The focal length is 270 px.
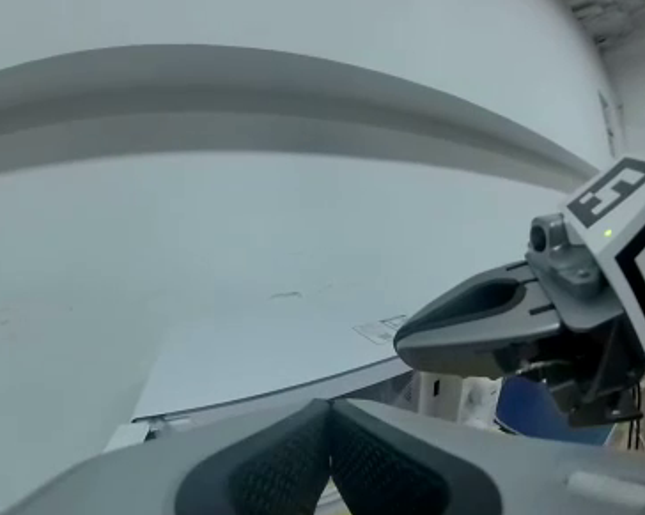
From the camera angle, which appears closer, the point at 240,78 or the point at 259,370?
the point at 259,370

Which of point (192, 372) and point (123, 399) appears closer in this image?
point (192, 372)

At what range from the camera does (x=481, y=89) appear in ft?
2.258

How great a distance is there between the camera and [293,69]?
0.516 metres

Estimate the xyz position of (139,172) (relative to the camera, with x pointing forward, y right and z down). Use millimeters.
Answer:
(502, -393, -186)

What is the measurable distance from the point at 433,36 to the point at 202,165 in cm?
72.0

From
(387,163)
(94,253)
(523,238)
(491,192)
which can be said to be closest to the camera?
(94,253)

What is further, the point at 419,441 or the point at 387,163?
the point at 387,163

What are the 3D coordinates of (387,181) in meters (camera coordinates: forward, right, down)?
(0.752, 0.187, -0.223)

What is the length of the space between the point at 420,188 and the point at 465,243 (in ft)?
0.922

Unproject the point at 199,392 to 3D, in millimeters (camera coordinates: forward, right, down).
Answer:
(230, -121, 131)

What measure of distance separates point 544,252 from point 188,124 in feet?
2.176

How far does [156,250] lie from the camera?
52.6 centimetres

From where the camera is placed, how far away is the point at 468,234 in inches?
35.65

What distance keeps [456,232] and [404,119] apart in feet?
1.376

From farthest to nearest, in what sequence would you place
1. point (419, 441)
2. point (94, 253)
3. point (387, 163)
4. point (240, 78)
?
1. point (387, 163)
2. point (240, 78)
3. point (94, 253)
4. point (419, 441)

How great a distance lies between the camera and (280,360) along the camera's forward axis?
0.291 metres

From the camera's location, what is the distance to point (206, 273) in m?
0.572

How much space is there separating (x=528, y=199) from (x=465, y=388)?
1.233m

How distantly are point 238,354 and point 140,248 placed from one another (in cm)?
37.3

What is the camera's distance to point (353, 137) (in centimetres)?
70.3

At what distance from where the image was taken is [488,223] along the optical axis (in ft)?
3.129

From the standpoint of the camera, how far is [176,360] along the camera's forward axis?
0.305 meters
